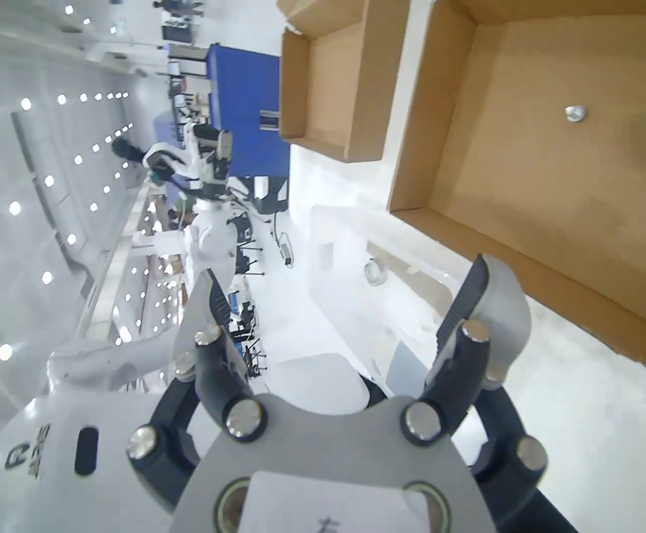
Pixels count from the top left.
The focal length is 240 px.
Operator: Tell me how far into the scene the spot at (x=440, y=289) sits, measured from the camera.
[A] 0.211 meters [B] 0.133 meters [C] 0.336 meters [D] 0.535 meters
Robot: C
Operator: From the camera's point of view, is the spot at (x=401, y=257) more than 0.1 meters away?
[A] Yes [B] No
Robot: A
Operator: Can you tell how far the spot at (x=93, y=266) is from the camera?
[A] 4.297 meters [B] 2.128 meters
Robot: A
Operator: Distance from camera: which is greater, the spot at (x=419, y=346) or the spot at (x=566, y=375)?
[A] the spot at (x=419, y=346) [B] the spot at (x=566, y=375)
Robot: A
